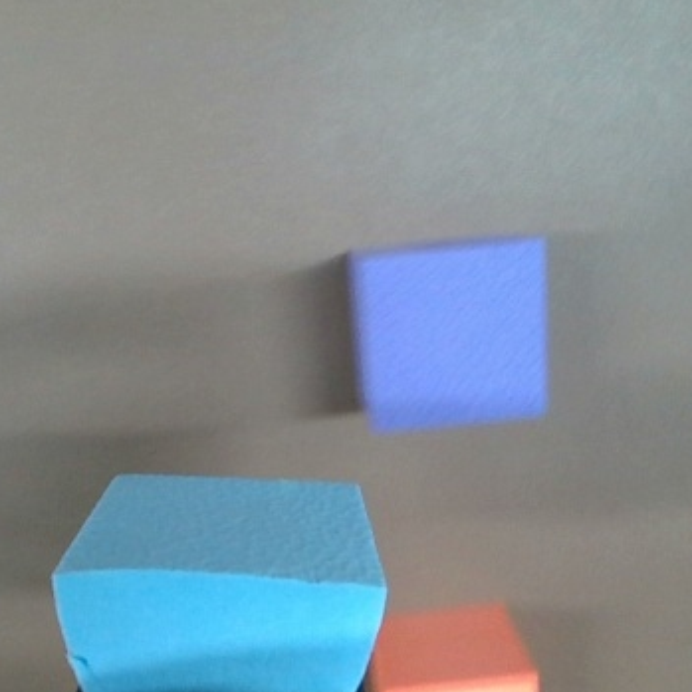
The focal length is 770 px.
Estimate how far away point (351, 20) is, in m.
0.283
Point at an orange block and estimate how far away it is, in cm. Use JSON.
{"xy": [455, 683], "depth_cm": 30.9}
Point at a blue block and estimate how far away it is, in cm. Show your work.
Pixel: (451, 316)
Opposite edges: (357, 343), (545, 328)
Apparent size = √((545 - 357)² + (343 - 328)²) = 189 px
True size ≈ 6.2 cm
Depth = focal length × true size / apparent size = 770 × 6.2 / 189 = 25.3 cm
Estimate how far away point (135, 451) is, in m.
0.337
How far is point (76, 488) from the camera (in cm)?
34.3
